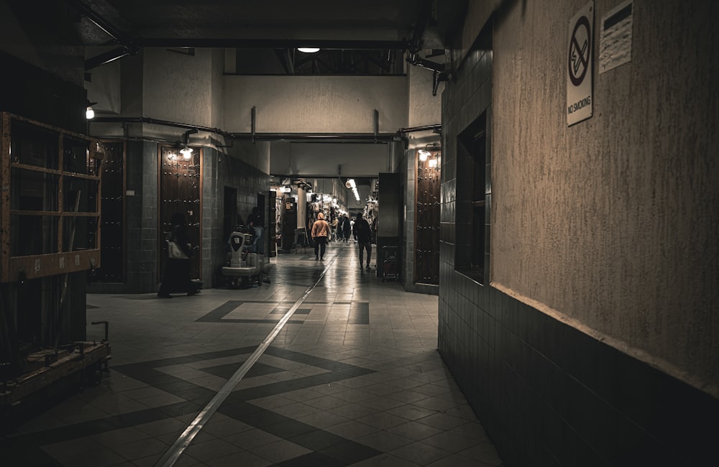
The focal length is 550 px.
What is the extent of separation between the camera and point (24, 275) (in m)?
4.38

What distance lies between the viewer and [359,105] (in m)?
13.6

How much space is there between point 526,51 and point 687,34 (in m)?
1.78

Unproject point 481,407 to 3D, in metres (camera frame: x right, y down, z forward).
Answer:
(0.97, 1.39, 4.36)

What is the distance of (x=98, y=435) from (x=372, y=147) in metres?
17.7

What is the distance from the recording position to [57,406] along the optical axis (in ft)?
15.6

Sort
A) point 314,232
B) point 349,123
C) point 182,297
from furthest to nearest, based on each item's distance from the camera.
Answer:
point 314,232
point 349,123
point 182,297

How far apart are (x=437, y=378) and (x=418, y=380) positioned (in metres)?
0.22

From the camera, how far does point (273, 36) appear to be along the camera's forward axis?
303 inches

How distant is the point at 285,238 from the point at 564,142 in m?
23.9

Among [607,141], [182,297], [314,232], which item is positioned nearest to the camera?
[607,141]

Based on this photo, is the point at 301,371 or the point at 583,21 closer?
the point at 583,21

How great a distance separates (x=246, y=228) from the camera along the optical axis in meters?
13.3

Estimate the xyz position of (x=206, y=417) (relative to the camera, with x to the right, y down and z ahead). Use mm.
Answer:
(-1250, 1503, 4480)

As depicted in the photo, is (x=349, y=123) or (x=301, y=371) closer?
(x=301, y=371)

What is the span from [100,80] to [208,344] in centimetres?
721

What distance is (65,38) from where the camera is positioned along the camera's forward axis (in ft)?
18.7

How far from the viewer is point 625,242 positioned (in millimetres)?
2012

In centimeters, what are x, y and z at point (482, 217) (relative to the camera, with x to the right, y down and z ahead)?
(125, -16, 554)

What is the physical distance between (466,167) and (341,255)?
1885 centimetres

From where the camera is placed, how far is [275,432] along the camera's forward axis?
4.17 m

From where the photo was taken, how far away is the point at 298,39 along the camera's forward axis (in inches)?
305

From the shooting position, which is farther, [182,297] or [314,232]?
[314,232]
